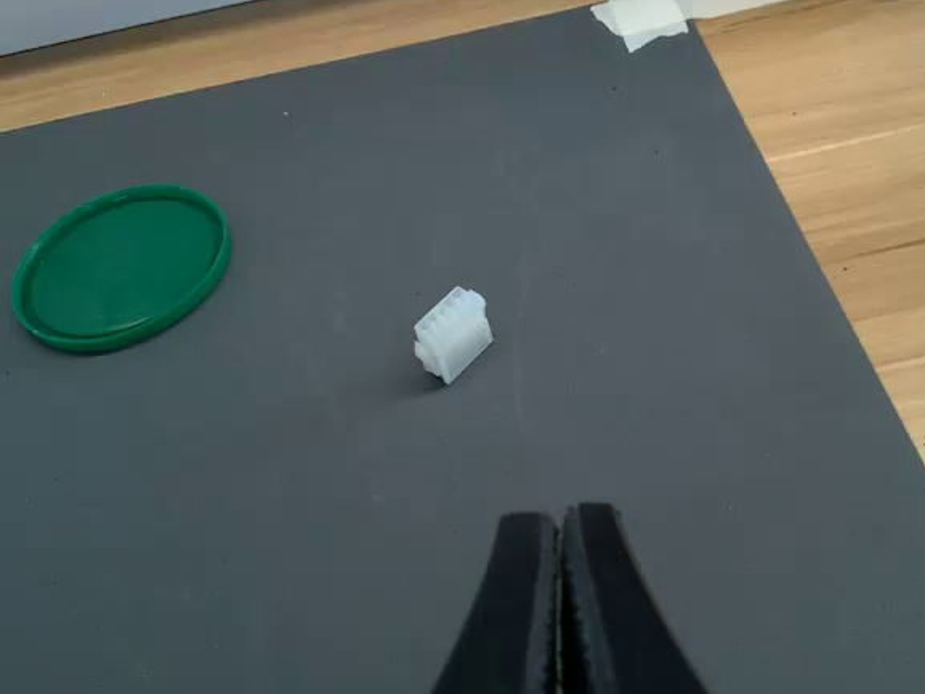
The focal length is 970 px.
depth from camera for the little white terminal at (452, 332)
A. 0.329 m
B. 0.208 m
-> A.
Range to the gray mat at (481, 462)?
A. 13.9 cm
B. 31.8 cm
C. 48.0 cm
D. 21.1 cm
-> B.
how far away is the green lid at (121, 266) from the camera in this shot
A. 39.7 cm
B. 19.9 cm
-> A.
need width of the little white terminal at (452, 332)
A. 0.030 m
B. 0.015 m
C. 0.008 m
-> A.
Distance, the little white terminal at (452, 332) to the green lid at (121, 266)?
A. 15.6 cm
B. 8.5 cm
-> A.
